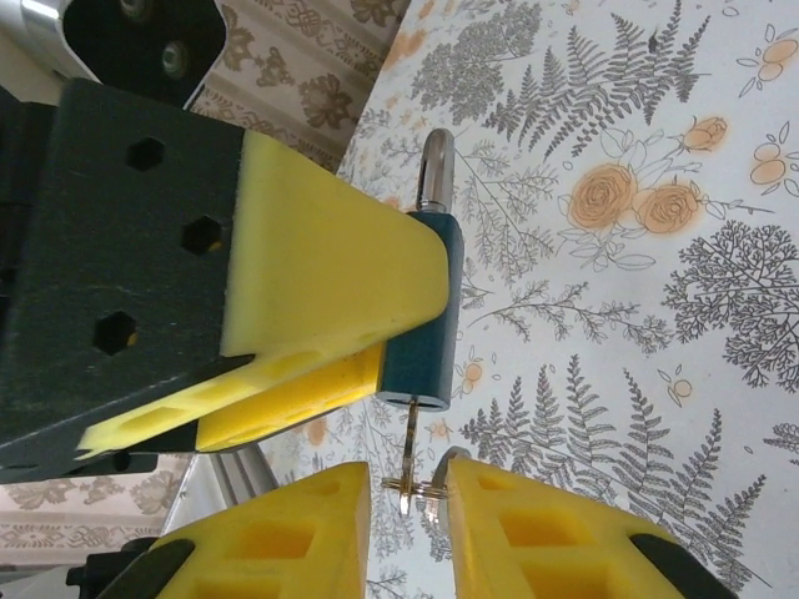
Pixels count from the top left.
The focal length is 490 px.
how do i move the hand so it points straight at the padlock located at [422, 365], left/right and up/down
Reply in plain English.
=> Move 0.2 centimeters to the right and 2.6 centimeters up.
how far away is the padlock located at [422, 365] from the camera in this shot
Reply in plain English.
=> About 8.4 centimeters from the camera.
